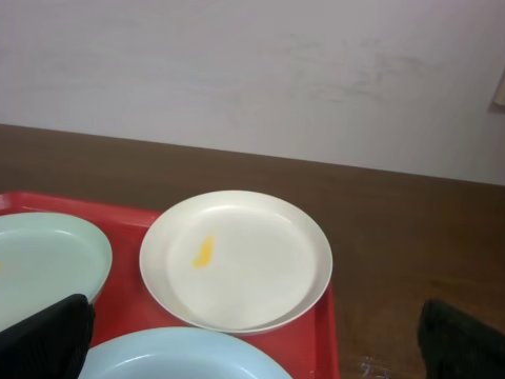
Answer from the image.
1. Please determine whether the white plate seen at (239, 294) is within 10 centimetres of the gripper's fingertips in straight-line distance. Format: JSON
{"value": false}
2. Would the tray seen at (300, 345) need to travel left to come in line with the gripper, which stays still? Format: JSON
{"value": true}
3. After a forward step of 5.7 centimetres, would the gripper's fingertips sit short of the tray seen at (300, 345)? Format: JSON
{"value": true}
